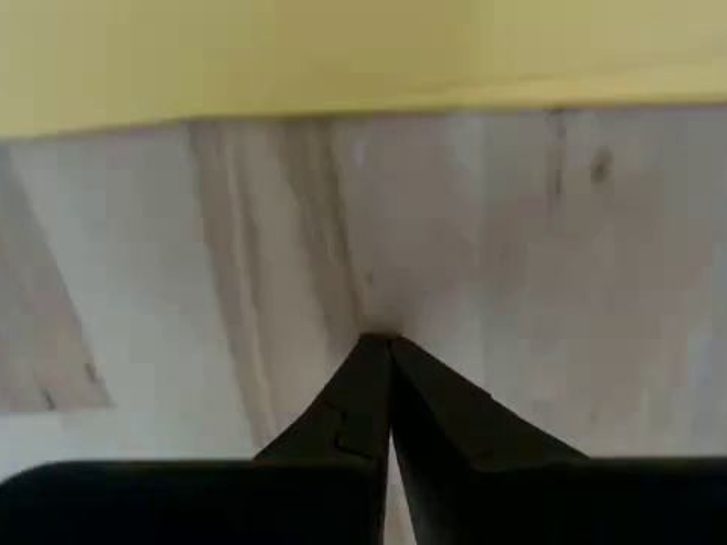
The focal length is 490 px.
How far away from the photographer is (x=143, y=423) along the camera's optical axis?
0.116 metres

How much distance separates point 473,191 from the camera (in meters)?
0.092

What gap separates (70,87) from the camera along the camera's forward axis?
0.274 feet

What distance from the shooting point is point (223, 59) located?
8.2 centimetres

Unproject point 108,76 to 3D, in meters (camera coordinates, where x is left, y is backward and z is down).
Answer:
(0.044, -0.083, -0.034)

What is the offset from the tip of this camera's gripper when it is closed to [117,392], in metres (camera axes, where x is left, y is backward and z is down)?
(0.065, -0.003, 0.009)

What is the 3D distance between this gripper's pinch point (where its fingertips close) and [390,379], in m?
0.028

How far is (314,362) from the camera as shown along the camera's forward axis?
109 mm

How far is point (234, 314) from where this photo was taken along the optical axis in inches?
4.07

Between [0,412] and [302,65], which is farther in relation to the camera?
[0,412]

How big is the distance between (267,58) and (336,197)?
0.088ft

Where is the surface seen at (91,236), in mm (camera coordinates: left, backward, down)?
(55, -96, -7)

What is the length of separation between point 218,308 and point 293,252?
0.069 ft

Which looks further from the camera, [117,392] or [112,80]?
[117,392]

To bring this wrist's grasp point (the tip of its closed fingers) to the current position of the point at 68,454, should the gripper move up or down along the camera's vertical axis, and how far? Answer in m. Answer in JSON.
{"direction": "down", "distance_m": 0.028}

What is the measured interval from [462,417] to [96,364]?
8.5 cm

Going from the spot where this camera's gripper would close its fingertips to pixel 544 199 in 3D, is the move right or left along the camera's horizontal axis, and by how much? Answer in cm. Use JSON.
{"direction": "right", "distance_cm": 2.7}

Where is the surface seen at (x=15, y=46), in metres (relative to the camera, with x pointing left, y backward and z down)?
(0.059, -0.080, -0.038)

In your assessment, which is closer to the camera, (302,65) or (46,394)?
(302,65)

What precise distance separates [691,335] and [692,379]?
0.039ft

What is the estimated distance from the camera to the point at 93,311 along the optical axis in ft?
0.338

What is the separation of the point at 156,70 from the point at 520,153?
65mm

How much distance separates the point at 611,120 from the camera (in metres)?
0.086

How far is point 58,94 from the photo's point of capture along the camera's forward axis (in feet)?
0.276

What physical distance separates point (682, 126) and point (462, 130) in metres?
0.038
